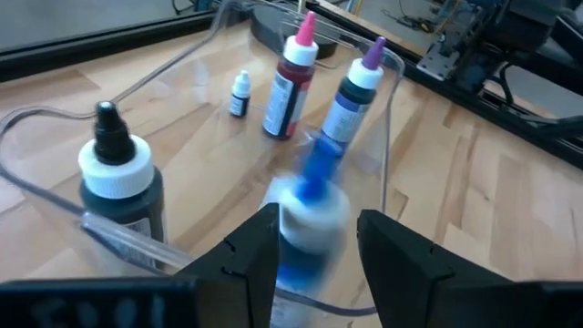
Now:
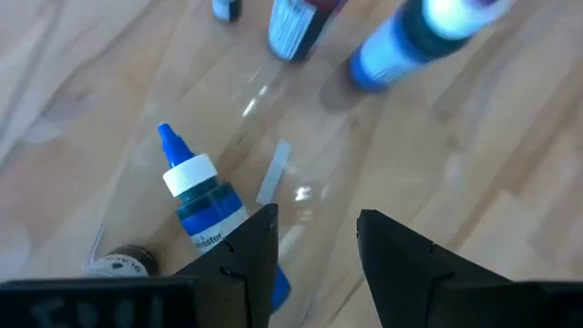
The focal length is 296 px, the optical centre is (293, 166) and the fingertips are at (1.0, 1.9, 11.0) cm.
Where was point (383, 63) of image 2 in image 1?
[337, 121]
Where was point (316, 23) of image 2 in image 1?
[293, 97]
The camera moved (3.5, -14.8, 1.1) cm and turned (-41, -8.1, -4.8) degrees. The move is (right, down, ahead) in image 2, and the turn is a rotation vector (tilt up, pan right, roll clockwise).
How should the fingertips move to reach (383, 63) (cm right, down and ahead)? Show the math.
In image 1: (337, 121)
Lens distortion: small
Corrected for the turn = (337, 121) rotated by (41, 8.1, 4.8) degrees = (438, -183)
Parallax in y = -183 - 63 = -246 px
Pixels from centre = -183 - 166 = -349 px
Depth = (focal length * move down - pixels from centre * move ahead) / parallax = (296 * (-14.8) - (-349) * 1.1) / (-246) = (-4380.8 - (-383.9)) / (-246) = -3996.9 / (-246) = 16.2 cm
Right of the camera = (x - centre x) * depth / focal length = (383 - 293) * 16.2 / 296 = 4.9 cm
Down from the camera = (y - centre y) * depth / focal length = (63 - 166) * 16.2 / 296 = -5.6 cm
Offset = (right, down, depth) - fingertips = (4.9, -5.6, 16.2) - (1.0, 1.9, 11.0) = (3.9, -7.5, 5.2) cm
Would the fingertips close on that exact spot? no
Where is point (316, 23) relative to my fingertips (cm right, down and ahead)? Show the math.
In image 1: (293, 97)
Lens distortion: small
Corrected for the turn = (293, 97) rotated by (41, 8.1, 4.8) degrees = (375, -245)
Parallax in y = -245 - 23 = -268 px
Pixels from centre = -245 - 166 = -411 px
Depth = (focal length * move down - pixels from centre * move ahead) / parallax = (296 * (-14.8) - (-411) * 1.1) / (-268) = (-4380.8 - (-452.1)) / (-268) = -3928.7 / (-268) = 14.7 cm
Right of the camera = (x - centre x) * depth / focal length = (316 - 293) * 14.7 / 296 = 1.1 cm
Down from the camera = (y - centre y) * depth / focal length = (23 - 166) * 14.7 / 296 = -7.1 cm
Offset = (right, down, depth) - fingertips = (1.1, -7.1, 14.7) - (1.0, 1.9, 11.0) = (0.1, -9.0, 3.7) cm
Would the fingertips close on that exact spot? no
